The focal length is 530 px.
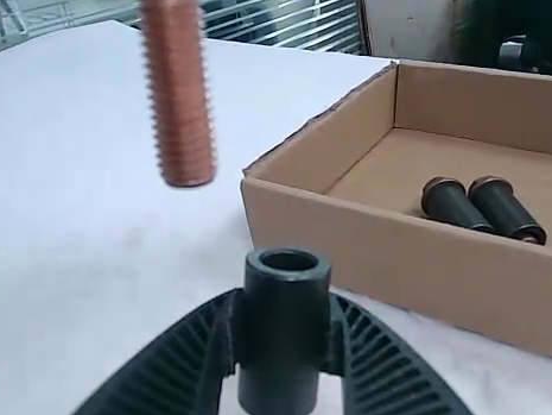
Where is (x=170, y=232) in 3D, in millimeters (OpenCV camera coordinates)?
(-51, 12, 264)

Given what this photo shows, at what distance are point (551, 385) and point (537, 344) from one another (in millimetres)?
13

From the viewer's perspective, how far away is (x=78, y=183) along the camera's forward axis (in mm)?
319

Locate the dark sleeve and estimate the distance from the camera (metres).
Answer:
(284, 327), 0.115 metres

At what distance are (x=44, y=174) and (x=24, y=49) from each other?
12.85 inches

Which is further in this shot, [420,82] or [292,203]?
[420,82]

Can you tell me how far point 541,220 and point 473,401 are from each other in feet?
0.344

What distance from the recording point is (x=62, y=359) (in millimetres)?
201

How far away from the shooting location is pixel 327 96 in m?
0.390

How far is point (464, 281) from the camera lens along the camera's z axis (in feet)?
0.560

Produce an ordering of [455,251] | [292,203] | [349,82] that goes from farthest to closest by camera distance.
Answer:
[349,82]
[292,203]
[455,251]

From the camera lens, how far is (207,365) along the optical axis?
0.102 m

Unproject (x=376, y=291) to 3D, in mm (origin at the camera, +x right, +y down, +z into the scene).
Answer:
(38, 32, 197)

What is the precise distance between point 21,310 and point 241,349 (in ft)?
0.473

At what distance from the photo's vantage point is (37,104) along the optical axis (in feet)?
1.453

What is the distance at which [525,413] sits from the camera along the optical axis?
0.155m

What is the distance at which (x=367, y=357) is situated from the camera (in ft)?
0.337

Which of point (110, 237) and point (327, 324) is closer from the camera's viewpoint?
point (327, 324)
